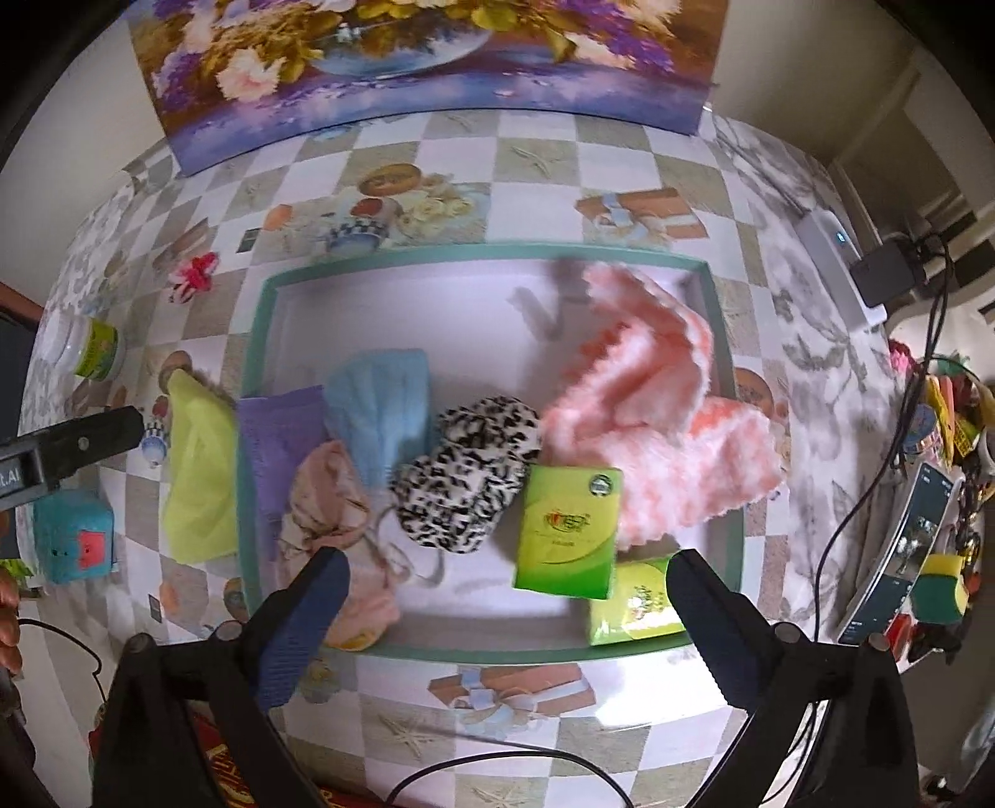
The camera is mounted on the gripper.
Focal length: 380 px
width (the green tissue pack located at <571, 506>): 4.5 centimeters
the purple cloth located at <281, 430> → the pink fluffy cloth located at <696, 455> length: 23.0 centimeters
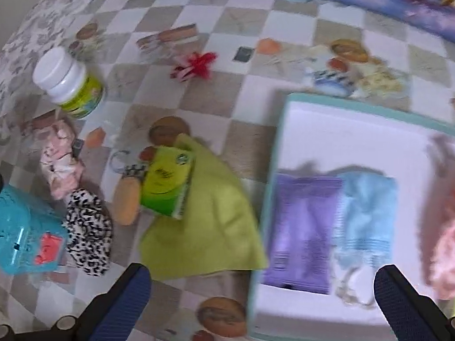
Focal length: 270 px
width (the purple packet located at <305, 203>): 5.2 centimeters
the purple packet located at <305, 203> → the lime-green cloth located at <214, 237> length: 8.8 centimeters
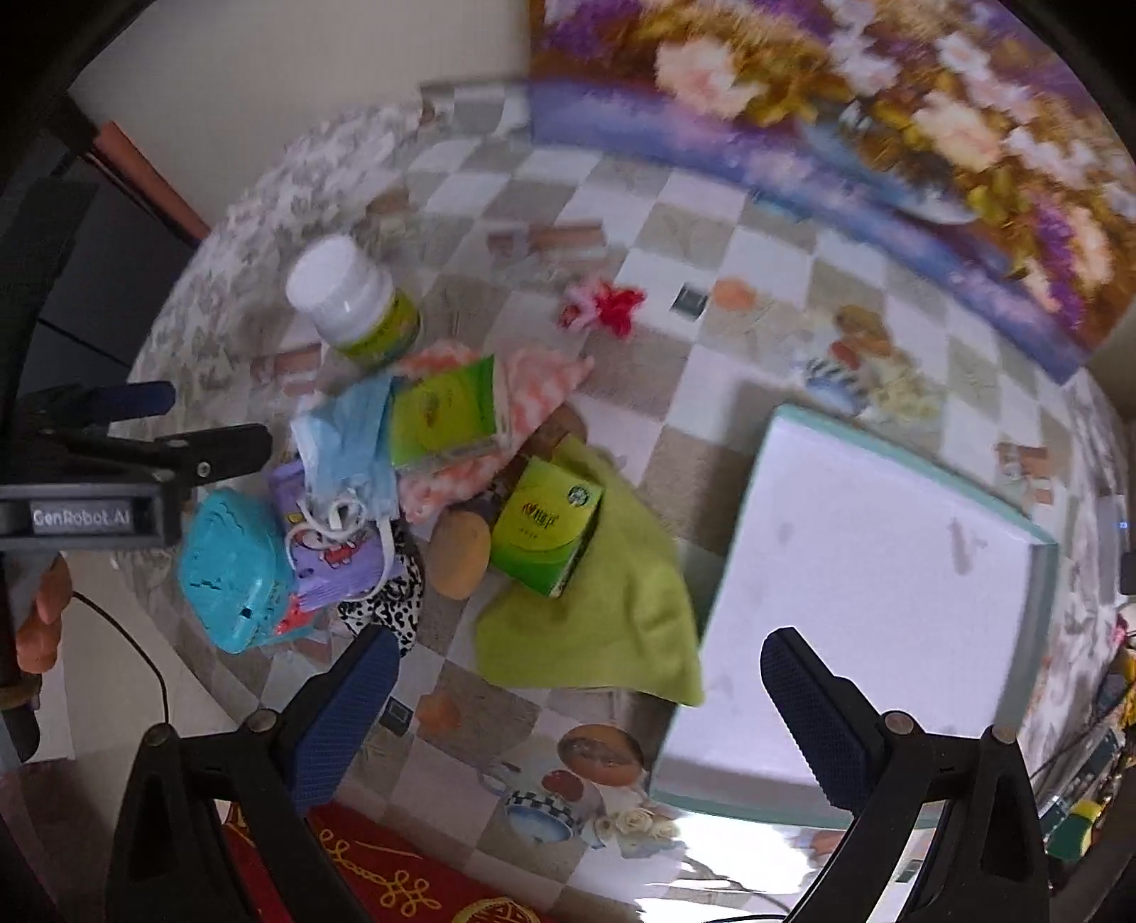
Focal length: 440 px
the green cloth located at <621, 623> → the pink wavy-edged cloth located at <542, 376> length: 14.9 centimeters
